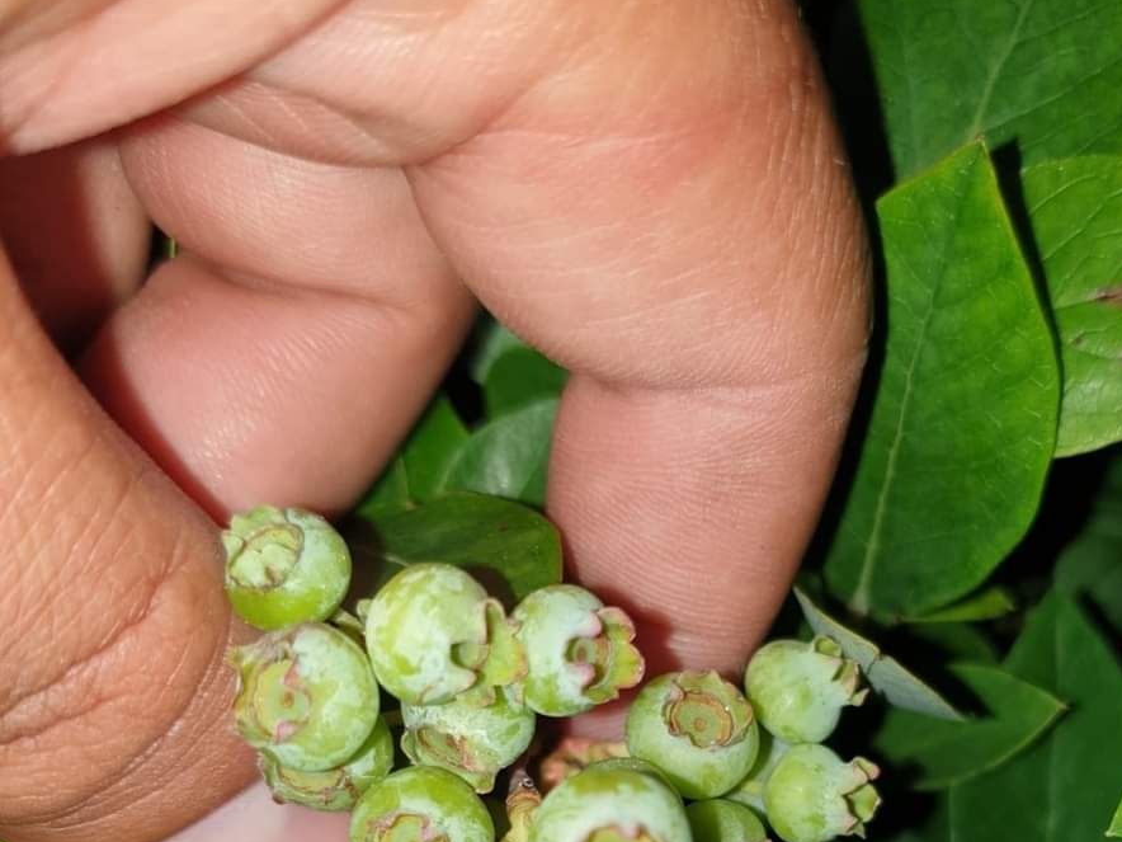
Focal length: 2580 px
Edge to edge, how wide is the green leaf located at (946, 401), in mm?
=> ~14mm
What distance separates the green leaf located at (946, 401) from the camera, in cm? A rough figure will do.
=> ~20cm
